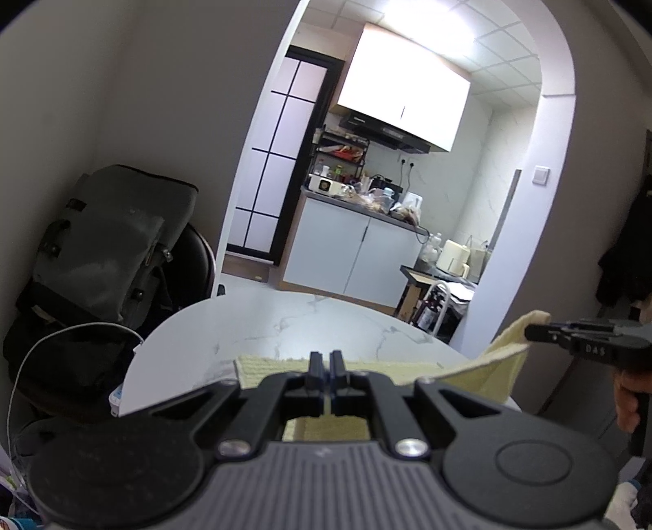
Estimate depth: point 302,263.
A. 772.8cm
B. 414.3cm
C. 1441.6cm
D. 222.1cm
D
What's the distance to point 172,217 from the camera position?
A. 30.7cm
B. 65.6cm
B
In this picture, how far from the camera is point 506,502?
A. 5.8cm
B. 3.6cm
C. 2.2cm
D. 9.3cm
B
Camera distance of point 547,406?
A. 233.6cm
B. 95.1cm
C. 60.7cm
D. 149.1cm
D
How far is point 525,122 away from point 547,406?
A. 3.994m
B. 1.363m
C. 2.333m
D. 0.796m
C
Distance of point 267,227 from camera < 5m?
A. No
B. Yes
B
